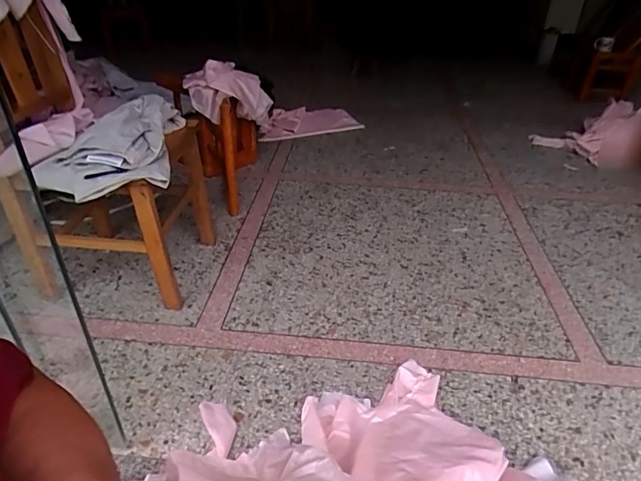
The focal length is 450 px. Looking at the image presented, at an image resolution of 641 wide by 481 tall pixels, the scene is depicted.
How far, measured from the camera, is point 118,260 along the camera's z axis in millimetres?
1369

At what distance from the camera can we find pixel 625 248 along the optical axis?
57.01 inches

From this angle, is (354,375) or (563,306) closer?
(354,375)

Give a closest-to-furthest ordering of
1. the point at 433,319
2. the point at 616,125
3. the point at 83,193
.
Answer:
the point at 83,193 → the point at 433,319 → the point at 616,125

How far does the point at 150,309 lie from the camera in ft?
3.971

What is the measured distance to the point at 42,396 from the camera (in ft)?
1.099

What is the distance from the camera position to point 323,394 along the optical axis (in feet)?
3.290

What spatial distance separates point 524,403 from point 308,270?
0.668 metres

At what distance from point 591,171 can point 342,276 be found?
48.27 inches

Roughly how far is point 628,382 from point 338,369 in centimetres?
67.4

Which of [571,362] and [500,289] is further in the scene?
[500,289]

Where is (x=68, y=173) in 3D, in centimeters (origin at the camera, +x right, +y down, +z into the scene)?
(-55.2, -14.7, 98.2)

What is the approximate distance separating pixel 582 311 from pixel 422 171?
826 mm

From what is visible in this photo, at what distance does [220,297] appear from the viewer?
1.263m

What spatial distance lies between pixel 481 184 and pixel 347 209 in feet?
1.909

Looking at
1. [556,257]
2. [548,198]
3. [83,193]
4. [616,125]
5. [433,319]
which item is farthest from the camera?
[616,125]

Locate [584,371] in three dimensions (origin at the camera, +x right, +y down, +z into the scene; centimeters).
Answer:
(63.1, 31.5, 107.4)

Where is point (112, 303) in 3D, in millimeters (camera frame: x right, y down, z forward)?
(-569, 172, 1228)

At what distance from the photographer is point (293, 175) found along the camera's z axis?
1.806m

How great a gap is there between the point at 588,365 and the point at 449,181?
904mm

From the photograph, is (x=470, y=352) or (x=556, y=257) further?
(x=556, y=257)

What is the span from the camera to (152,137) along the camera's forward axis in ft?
3.458

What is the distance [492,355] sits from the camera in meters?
1.115
